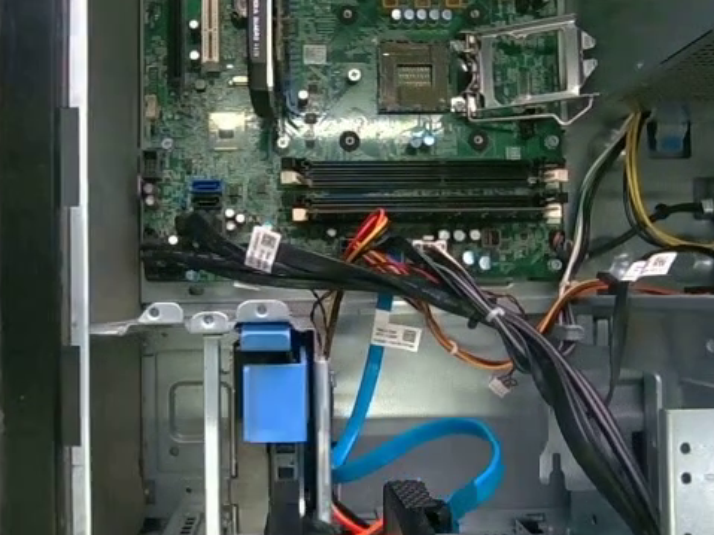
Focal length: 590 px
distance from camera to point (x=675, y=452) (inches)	8
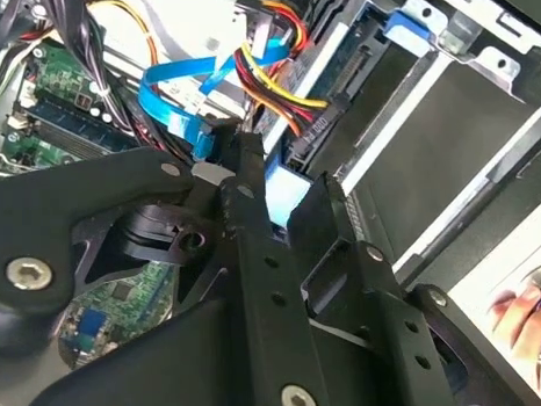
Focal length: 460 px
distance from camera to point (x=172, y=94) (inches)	11
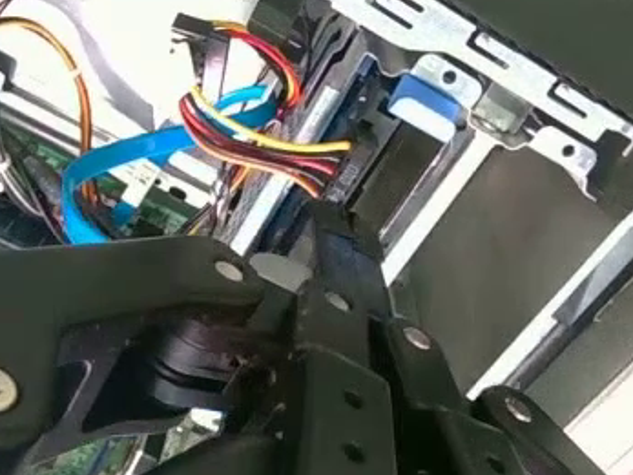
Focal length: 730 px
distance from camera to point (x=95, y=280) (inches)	4
